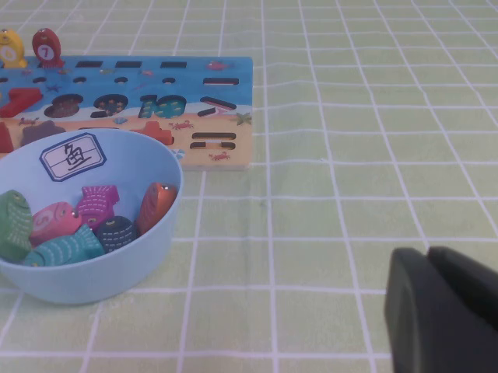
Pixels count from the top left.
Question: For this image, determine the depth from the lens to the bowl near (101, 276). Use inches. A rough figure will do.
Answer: 9

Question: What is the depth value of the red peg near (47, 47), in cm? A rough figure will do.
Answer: 46

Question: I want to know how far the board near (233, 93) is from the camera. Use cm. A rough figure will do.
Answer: 43

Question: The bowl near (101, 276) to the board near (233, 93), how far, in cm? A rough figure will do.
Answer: 24

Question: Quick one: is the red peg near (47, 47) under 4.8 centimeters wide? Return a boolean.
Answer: True

